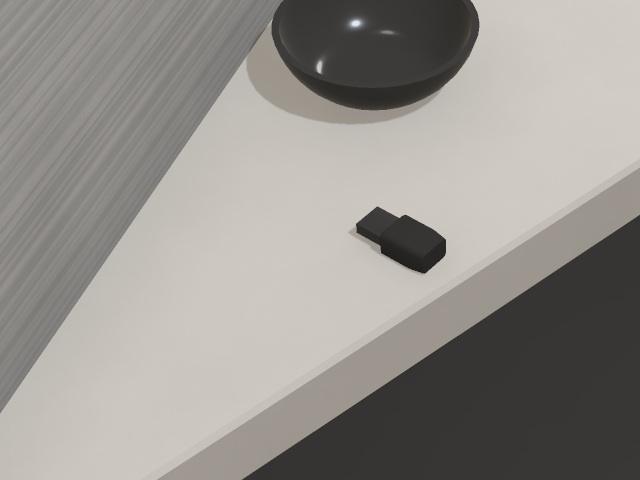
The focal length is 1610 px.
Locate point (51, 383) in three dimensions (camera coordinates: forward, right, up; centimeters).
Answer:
(52.9, -8.8, -4.7)

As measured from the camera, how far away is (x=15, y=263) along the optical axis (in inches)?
19.97

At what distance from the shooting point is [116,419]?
0.516 meters

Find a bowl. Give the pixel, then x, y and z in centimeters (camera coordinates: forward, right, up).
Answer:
(375, 47), at (65.0, 2.2, 7.8)

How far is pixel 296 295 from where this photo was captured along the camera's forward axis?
0.554 metres

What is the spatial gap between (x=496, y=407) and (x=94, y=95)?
45.17 inches

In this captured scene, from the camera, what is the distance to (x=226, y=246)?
22.59 inches

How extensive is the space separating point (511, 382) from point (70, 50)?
1195 mm

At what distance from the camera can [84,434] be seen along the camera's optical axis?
1.681 feet

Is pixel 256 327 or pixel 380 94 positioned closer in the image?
pixel 256 327

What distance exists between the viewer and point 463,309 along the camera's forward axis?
0.569 m

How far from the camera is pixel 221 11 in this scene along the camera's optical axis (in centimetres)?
62.0

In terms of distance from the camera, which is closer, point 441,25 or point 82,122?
point 82,122

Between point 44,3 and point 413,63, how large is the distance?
0.642ft

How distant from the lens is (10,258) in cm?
50.3

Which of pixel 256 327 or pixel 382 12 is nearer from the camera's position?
pixel 256 327

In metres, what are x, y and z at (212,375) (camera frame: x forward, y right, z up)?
(0.529, -0.035, -0.045)

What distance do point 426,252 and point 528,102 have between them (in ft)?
0.339
